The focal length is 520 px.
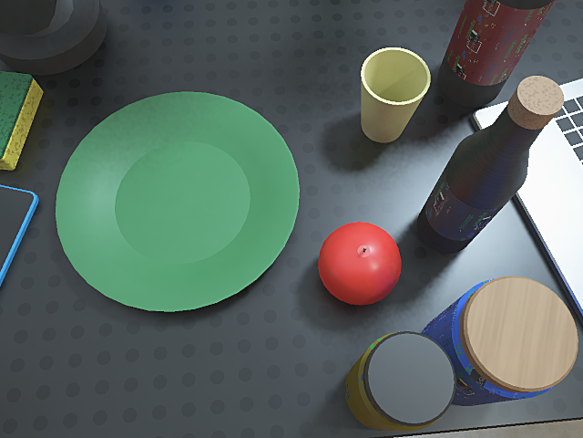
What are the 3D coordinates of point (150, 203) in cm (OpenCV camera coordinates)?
(-14.7, -1.6, 54.7)

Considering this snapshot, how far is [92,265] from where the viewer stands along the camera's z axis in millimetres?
507

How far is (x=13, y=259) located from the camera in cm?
53.0

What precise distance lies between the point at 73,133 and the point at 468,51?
43.5 centimetres

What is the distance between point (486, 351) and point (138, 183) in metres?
0.384

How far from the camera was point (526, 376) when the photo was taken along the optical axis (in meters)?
0.342

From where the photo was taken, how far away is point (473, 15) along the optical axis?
1.622 feet

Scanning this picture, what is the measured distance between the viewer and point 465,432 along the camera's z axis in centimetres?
106.4

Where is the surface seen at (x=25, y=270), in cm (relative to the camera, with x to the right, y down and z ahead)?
(-26.4, 5.1, 52.6)

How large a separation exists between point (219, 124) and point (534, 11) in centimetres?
32.9

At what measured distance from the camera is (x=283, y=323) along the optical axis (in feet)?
1.650

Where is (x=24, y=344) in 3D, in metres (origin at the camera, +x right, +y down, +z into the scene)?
(-0.252, 0.118, 0.499)

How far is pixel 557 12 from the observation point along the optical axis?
2.123ft

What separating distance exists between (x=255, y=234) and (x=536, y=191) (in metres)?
0.300

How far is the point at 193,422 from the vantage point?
18.52 inches

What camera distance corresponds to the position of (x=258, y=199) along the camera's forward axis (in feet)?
1.788
